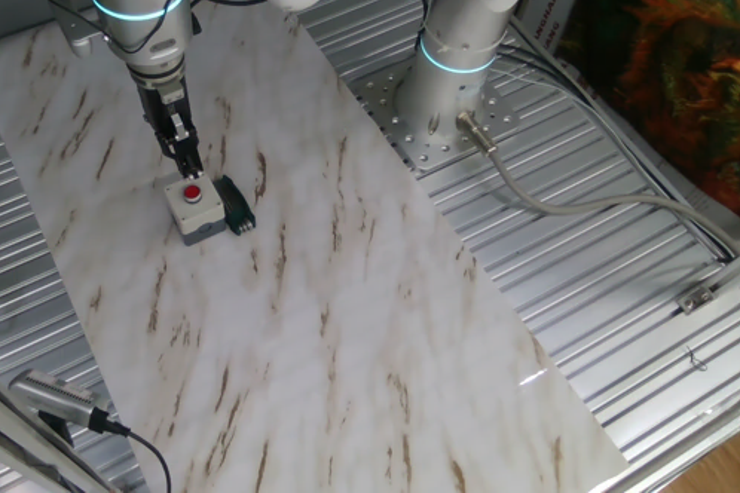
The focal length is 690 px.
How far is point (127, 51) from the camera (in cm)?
73.9
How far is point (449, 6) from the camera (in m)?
1.00
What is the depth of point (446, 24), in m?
1.03
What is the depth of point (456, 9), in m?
1.00
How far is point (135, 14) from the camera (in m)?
0.69
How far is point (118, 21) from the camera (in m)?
0.71
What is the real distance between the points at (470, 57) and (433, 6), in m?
0.10
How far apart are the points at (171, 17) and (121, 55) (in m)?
0.08
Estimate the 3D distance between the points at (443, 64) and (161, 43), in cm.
52.8
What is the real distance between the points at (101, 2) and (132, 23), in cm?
3.6
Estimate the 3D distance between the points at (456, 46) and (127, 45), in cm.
54.2
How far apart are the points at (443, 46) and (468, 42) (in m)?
0.04
